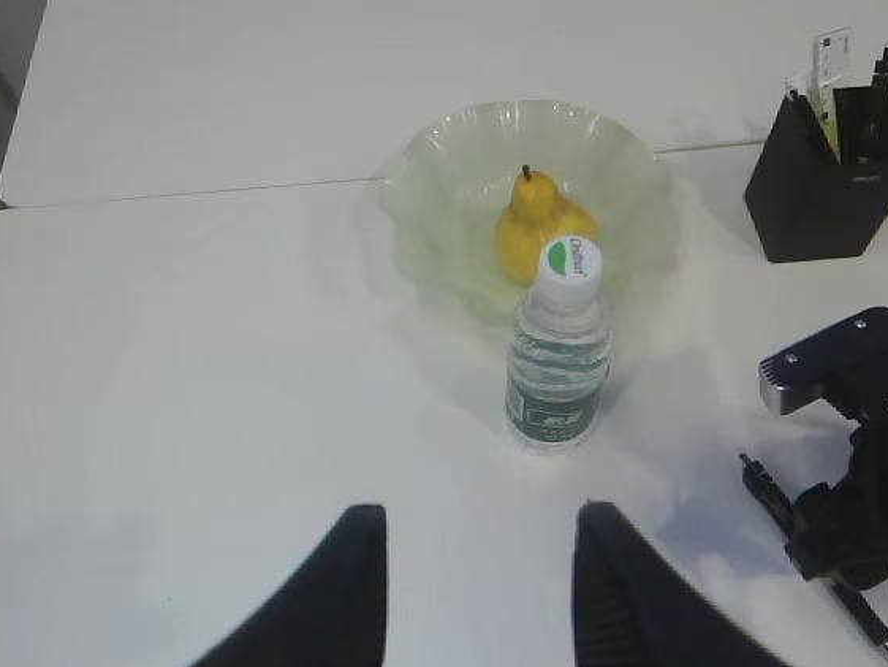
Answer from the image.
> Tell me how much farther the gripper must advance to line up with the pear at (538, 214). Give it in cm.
43.0 cm.
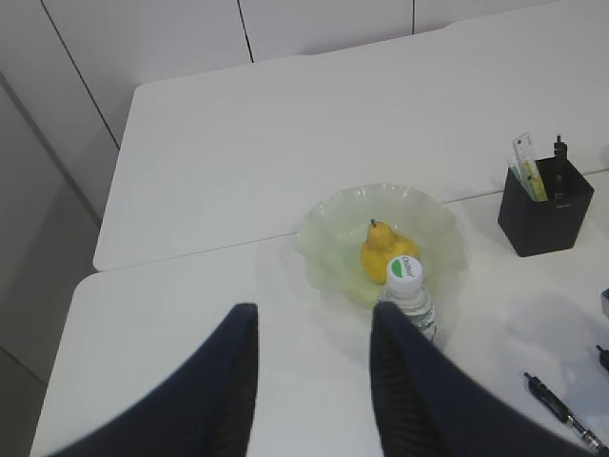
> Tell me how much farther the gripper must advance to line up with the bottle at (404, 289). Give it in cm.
26.4 cm.
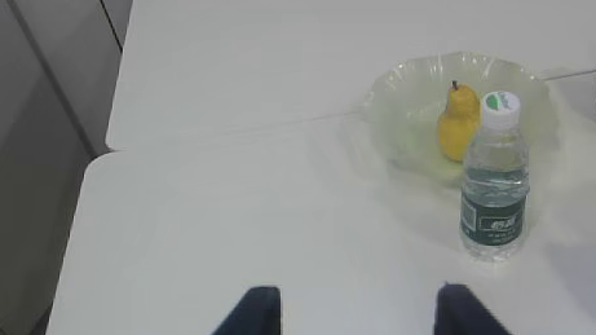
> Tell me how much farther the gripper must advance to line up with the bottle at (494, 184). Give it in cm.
40.5 cm.
